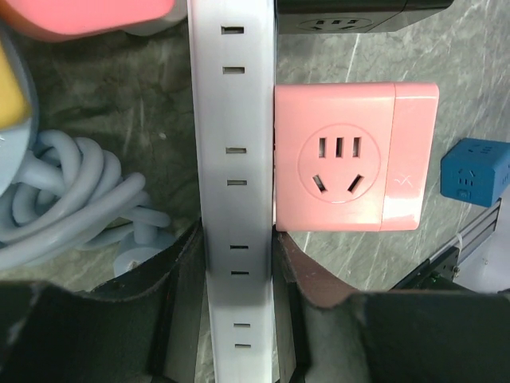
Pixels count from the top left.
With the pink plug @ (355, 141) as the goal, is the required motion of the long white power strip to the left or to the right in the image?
Right.

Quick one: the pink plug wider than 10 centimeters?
No.

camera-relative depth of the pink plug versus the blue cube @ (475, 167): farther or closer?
Closer.

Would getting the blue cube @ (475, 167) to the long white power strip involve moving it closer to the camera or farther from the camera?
Closer.

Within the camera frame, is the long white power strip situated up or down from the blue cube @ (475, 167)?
Up.

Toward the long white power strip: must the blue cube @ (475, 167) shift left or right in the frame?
Left.

